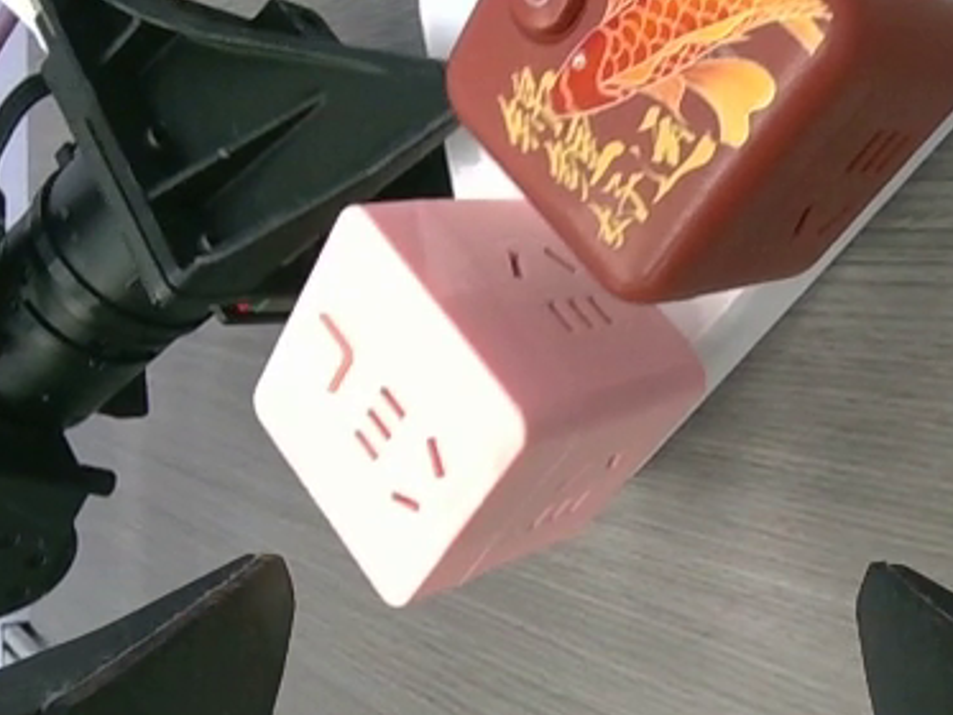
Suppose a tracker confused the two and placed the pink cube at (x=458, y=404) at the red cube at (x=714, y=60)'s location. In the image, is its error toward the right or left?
right

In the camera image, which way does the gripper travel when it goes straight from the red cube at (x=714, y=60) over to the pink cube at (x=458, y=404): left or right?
left

